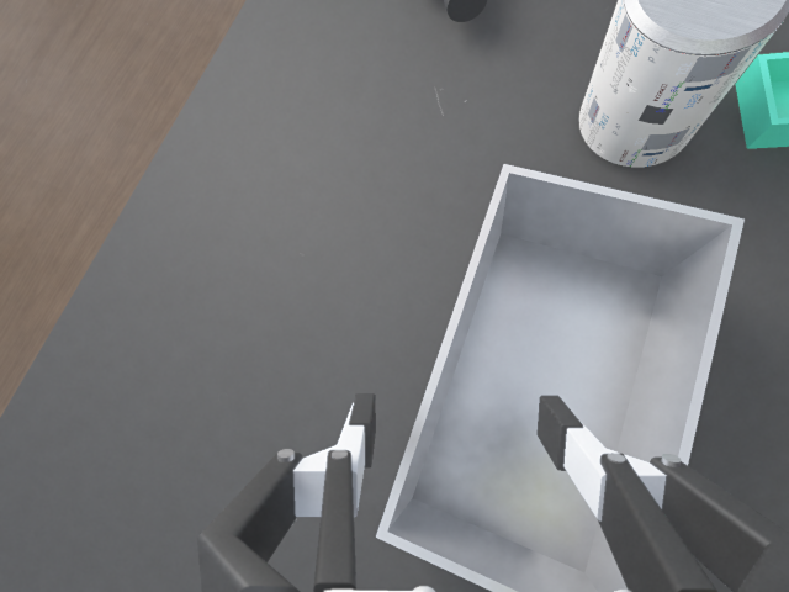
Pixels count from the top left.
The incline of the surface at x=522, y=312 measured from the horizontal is 0 deg.
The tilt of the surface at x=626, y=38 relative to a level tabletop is 90 deg.
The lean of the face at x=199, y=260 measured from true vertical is 90 deg.
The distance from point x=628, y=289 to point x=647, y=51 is 5.3 inches.
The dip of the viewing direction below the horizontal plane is 73 deg.
